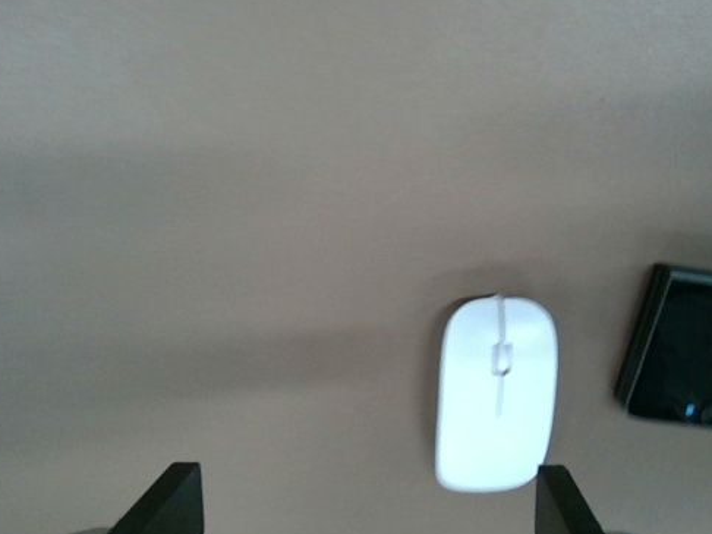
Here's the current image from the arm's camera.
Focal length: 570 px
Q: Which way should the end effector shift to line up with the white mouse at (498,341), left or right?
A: right
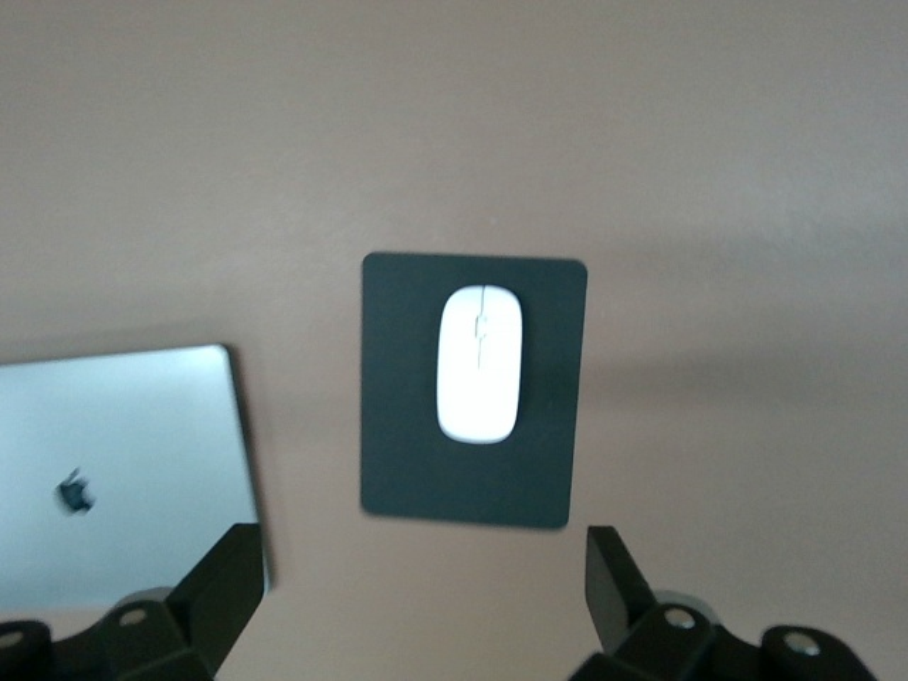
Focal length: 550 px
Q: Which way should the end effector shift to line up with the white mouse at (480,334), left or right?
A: right
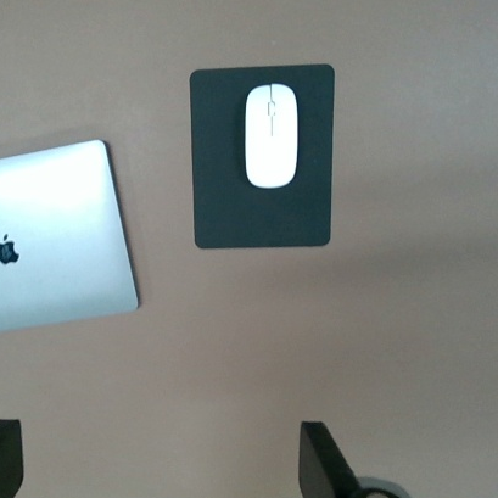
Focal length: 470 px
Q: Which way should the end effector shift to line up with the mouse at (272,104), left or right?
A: right
